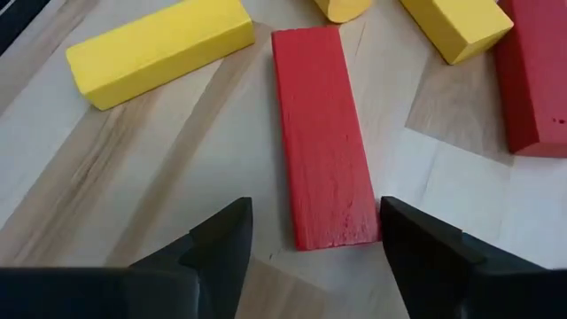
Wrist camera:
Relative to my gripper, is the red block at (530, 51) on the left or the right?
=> For the red block at (530, 51), it's right.
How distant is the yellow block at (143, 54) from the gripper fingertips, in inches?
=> It's 4 in.
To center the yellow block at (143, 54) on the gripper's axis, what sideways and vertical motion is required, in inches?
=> Go 3 in to the left and 2 in up.
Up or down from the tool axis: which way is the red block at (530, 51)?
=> In gripper coordinates, pointing straight at the red block at (530, 51) requires the gripper to move up.
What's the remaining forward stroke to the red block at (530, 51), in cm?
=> The red block at (530, 51) is 3 cm ahead.
